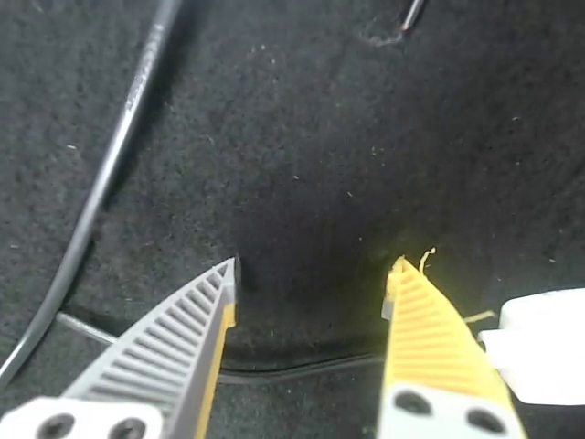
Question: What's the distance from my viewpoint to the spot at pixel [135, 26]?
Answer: about 0.097 m

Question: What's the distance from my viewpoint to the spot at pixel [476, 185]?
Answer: about 0.115 m

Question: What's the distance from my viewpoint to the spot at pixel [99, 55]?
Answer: about 0.099 m

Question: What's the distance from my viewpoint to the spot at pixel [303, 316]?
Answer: about 0.127 m

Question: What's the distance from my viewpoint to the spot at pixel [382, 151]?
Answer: about 0.111 m

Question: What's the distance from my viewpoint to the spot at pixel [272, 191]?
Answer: about 0.113 m

